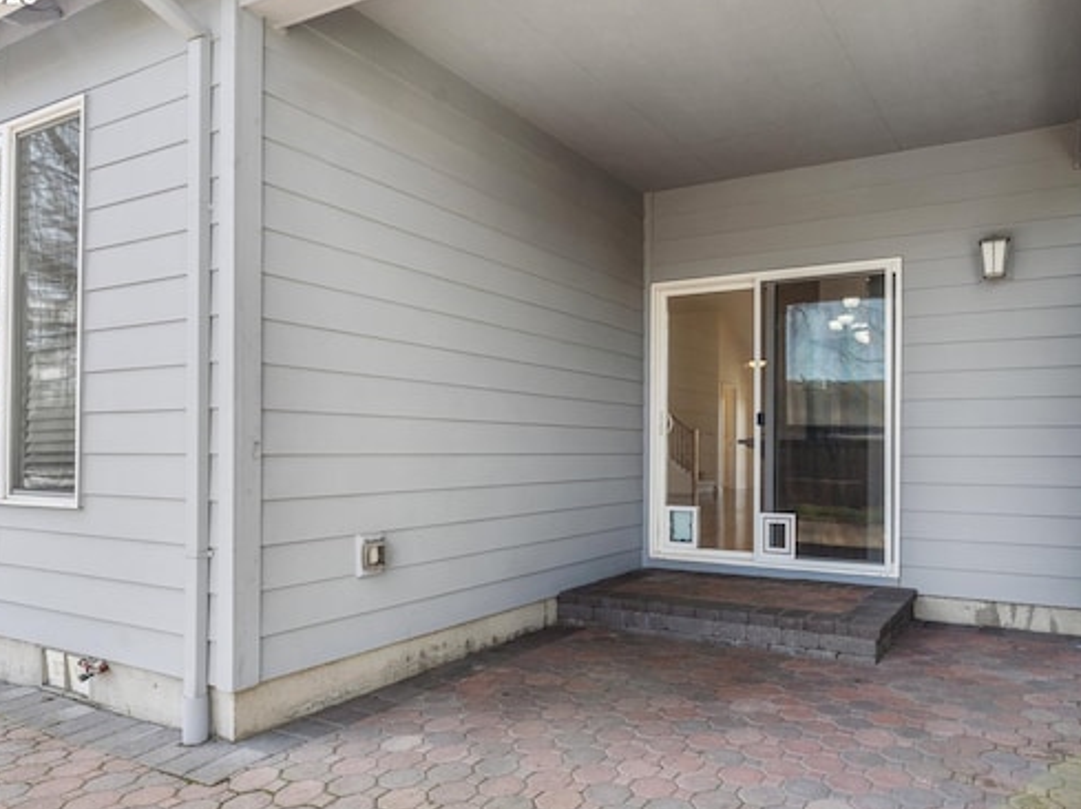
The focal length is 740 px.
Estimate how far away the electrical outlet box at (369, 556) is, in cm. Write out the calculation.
Edge pixels: (370, 534), (370, 576)
Real size ~ 18.1 cm
Size in the image = 576 - 534 = 42 px
Depth = focal length * real size / size in the image = 740 * 18.1 / 42 = 318.9 cm
